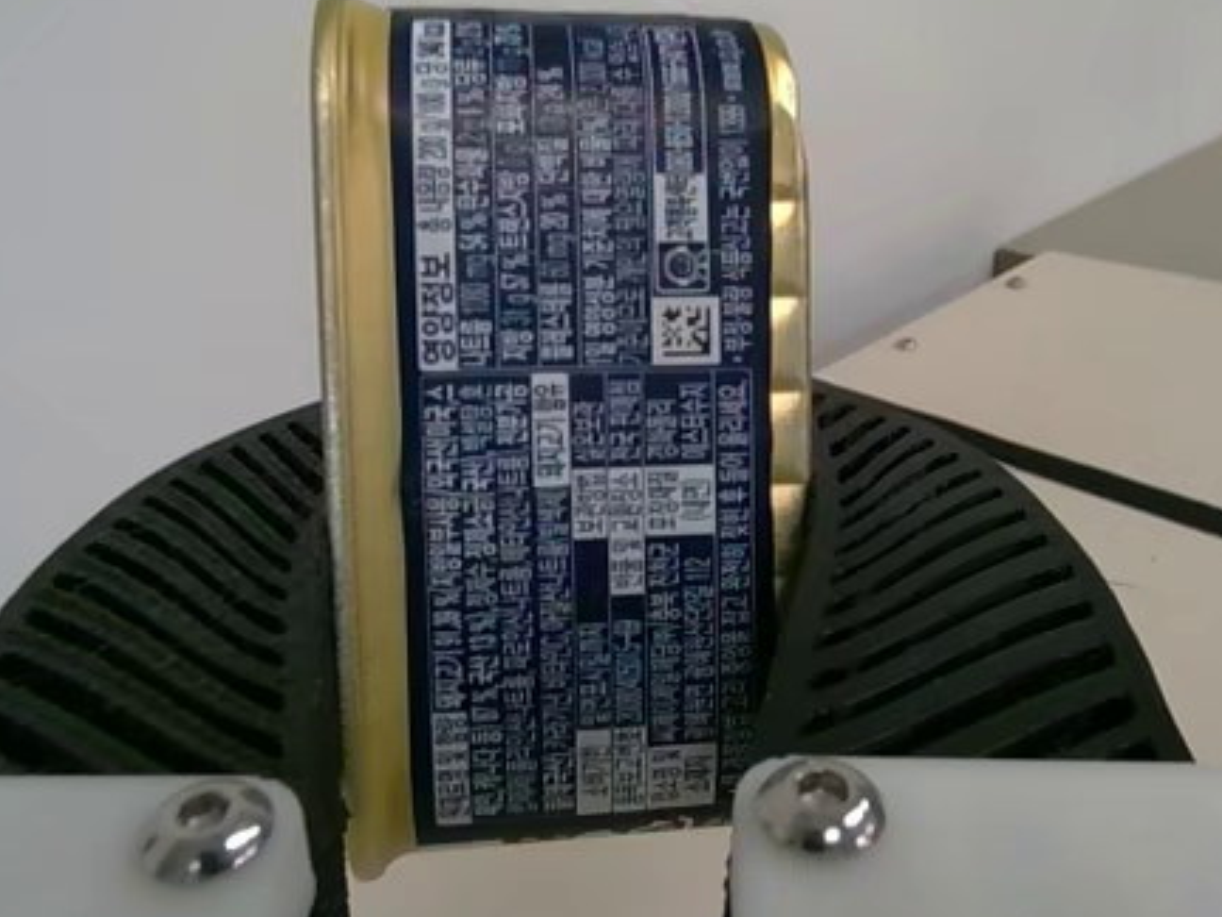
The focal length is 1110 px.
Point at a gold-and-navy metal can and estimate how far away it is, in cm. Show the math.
Location: (561, 196)
Endpoints: (553, 14), (587, 831)
Apparent span = √((587 - 553)² + (831 - 14)²) = 818 px
Physical span ≈ 7.8 cm
Distance = focal length × physical span / apparent span = 1110 × 7.8 / 818 = 10.6 cm
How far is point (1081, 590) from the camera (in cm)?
9.4
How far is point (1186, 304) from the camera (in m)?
0.735
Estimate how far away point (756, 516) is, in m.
0.106
